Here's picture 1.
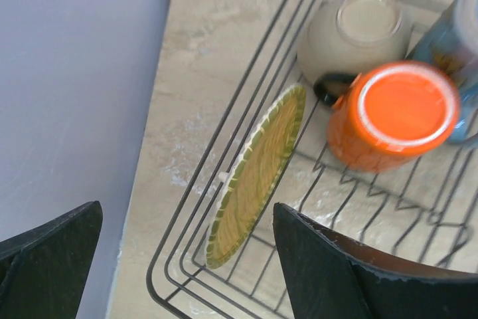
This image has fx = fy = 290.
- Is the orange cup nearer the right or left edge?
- right
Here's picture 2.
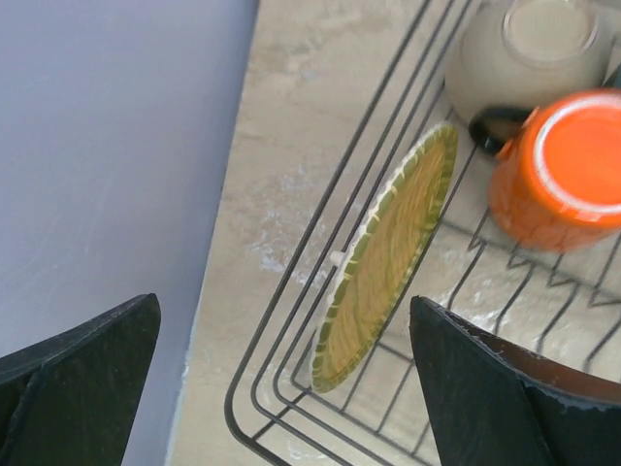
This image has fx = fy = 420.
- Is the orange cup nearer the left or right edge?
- right
